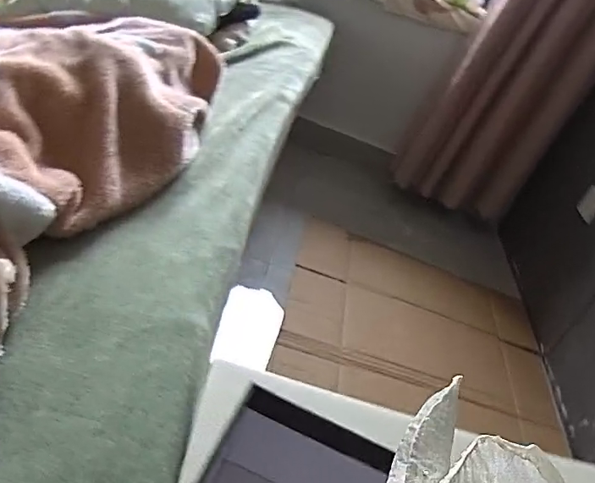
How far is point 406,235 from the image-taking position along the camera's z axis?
1.51 m

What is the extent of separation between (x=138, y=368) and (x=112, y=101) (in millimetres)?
219

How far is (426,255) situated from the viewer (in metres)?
1.45

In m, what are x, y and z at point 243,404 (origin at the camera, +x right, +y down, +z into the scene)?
(-0.023, 0.065, 0.205)

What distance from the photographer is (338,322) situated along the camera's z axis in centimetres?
108.2

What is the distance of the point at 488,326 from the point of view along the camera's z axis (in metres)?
1.26

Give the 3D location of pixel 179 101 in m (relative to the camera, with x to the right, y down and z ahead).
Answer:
(-0.108, -0.129, 0.453)

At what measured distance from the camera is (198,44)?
57.9 centimetres

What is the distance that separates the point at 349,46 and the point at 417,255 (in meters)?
0.71

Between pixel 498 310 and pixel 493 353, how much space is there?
0.685ft

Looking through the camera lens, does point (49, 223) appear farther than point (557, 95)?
No

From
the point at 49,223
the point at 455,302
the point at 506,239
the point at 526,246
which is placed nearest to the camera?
the point at 49,223

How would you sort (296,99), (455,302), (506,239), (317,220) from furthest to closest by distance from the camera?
(506,239) → (317,220) → (455,302) → (296,99)

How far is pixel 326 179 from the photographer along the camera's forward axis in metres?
1.62

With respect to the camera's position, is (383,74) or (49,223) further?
(383,74)

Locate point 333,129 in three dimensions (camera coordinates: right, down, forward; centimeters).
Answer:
(10.7, -38.2, 175.2)

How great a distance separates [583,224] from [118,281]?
4.270 ft

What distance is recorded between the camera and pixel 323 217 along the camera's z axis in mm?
1423

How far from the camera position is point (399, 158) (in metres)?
1.64

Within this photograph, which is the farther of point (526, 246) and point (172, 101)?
point (526, 246)

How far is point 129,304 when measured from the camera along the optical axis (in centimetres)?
30.9

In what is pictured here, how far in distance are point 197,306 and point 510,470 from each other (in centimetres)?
24.1

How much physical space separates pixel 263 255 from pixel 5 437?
3.238 feet
